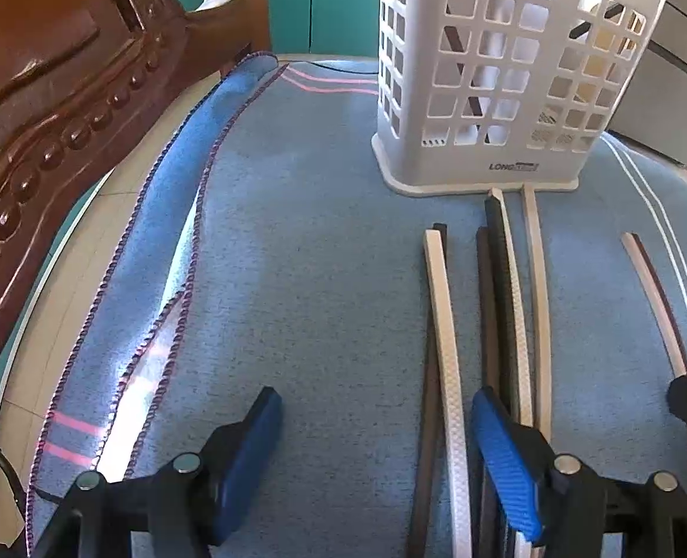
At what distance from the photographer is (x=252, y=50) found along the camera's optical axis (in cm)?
20.0

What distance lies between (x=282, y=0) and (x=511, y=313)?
4.879ft

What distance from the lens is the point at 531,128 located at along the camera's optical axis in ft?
0.526

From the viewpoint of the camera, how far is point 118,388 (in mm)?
116

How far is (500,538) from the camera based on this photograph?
90mm

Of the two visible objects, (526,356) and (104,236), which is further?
(104,236)

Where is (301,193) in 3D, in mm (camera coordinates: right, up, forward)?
(-22, 44, 181)

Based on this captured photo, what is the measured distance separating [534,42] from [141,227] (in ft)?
0.657

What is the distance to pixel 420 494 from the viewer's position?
103mm

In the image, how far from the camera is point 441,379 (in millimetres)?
125

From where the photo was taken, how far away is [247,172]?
0.588 feet

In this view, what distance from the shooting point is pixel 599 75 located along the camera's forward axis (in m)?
0.129

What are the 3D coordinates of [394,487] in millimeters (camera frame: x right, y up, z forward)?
(16, -69, 105)

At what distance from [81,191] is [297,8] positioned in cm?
144.7

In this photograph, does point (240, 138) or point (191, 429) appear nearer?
point (191, 429)

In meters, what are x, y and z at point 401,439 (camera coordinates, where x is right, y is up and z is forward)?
(0.019, -0.056, 0.115)

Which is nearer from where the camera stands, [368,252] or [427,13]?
[427,13]

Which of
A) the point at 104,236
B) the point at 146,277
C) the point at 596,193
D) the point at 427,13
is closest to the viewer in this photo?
the point at 427,13

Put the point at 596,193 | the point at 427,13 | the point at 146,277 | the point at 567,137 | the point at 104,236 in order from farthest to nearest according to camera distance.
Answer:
the point at 104,236 → the point at 596,193 → the point at 567,137 → the point at 146,277 → the point at 427,13

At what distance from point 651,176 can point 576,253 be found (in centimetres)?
15.1

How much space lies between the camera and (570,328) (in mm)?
138

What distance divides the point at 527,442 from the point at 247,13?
262 millimetres

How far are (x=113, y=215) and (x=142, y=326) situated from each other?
863mm
